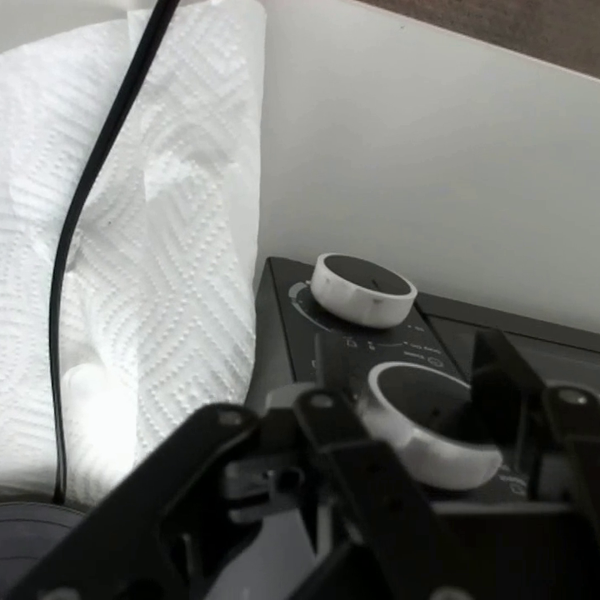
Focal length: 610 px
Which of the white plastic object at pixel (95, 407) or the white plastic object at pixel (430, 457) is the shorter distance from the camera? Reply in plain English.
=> Going with the white plastic object at pixel (430, 457).
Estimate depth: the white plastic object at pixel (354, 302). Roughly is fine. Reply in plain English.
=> Close to 23 cm.
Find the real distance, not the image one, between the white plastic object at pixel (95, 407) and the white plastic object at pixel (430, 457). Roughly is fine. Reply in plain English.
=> Somewhere around 21 cm.
